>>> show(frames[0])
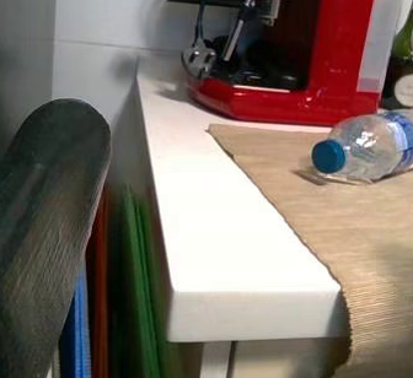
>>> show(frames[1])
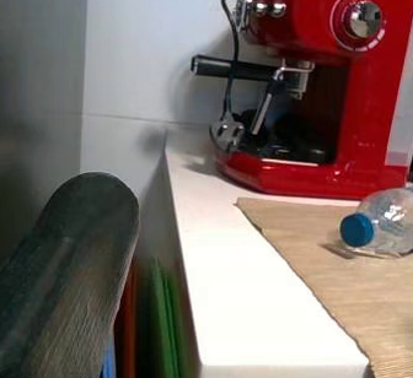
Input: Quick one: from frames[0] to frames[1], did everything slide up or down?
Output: Down
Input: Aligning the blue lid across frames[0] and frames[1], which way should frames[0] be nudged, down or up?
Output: Down
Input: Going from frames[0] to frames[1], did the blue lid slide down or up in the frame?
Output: Down
